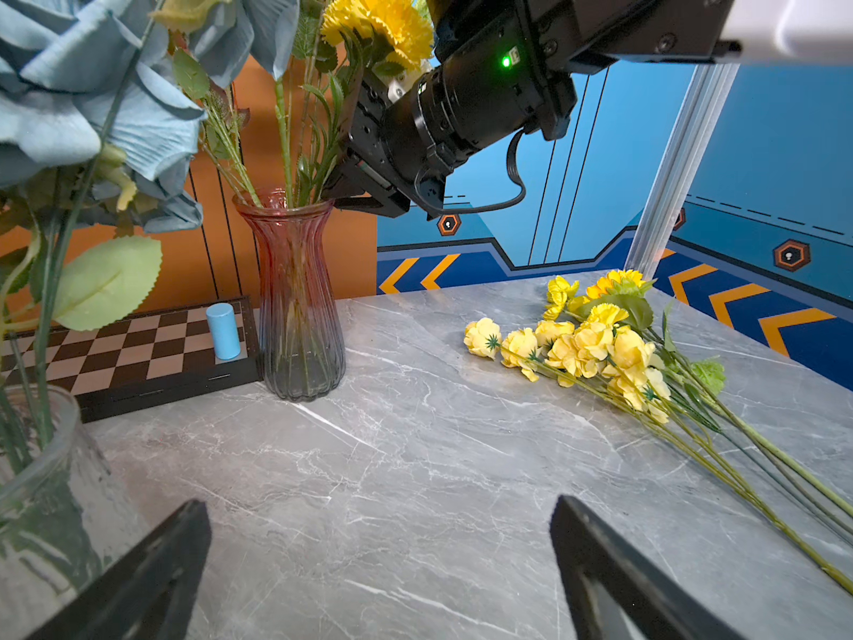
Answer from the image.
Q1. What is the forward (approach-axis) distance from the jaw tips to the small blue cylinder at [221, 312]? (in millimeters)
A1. 302

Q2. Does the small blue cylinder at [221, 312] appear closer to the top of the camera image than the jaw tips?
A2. yes

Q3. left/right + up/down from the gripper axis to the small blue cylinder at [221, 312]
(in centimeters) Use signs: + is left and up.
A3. (+18.4, -9.4)

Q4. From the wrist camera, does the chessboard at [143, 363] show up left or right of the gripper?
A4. left

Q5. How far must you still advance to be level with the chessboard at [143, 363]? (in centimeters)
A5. 28.9

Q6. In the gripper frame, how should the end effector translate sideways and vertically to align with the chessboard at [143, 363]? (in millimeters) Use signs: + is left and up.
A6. (+282, -151)

